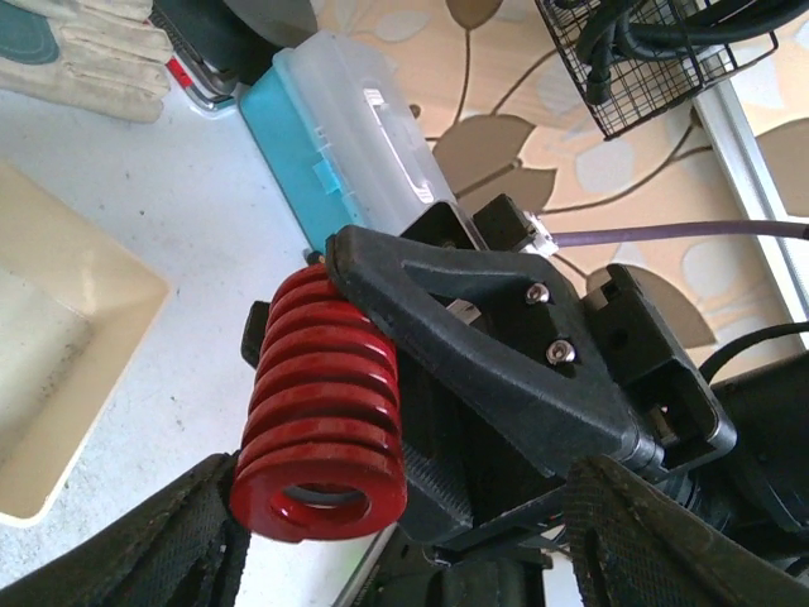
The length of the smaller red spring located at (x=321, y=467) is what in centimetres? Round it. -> Around 4 centimeters
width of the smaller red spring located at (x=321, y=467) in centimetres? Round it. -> Around 3 centimeters
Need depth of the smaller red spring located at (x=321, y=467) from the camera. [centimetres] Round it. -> Around 8 centimeters
